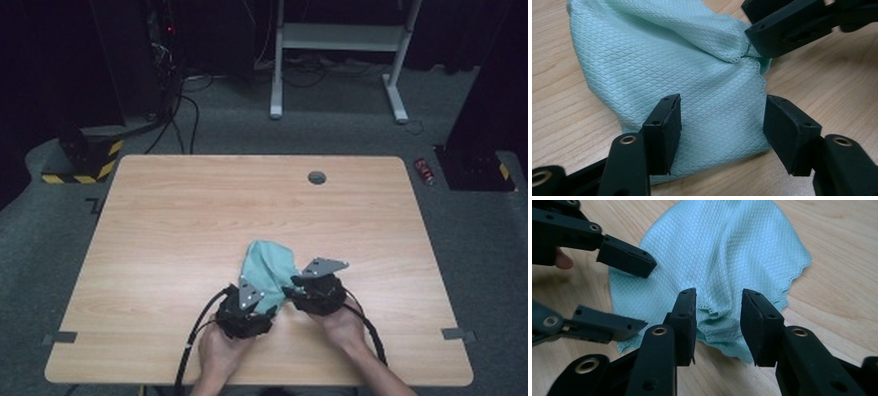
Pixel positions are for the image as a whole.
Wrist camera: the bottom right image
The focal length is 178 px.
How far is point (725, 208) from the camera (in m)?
0.15
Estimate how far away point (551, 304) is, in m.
0.14
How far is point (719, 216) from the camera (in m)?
0.15
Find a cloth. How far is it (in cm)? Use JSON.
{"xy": [728, 249], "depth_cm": 13.6}
